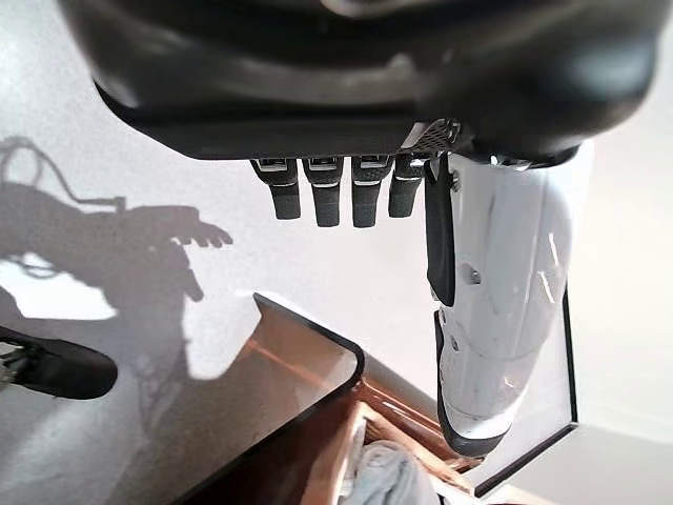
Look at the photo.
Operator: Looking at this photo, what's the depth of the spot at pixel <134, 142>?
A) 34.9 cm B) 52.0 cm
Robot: B
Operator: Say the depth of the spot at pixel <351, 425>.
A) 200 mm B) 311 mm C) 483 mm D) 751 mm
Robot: B
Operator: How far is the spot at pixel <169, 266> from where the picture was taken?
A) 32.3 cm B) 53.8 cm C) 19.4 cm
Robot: B
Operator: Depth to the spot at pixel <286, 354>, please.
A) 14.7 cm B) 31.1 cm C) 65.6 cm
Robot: C
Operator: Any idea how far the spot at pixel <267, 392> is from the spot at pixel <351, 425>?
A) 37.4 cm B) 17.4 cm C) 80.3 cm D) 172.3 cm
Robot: A
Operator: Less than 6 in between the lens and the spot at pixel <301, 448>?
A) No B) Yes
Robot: A
